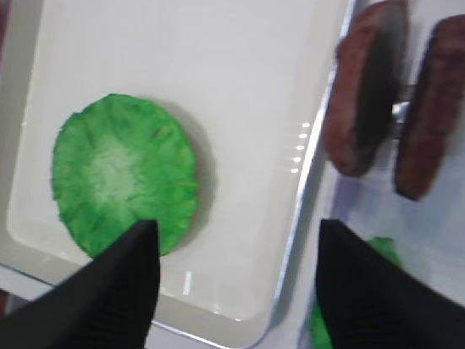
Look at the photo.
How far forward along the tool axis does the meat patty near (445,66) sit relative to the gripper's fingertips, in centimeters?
6.0

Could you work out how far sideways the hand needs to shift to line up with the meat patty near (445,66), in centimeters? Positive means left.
-8.2

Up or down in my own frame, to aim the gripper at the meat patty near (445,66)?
up

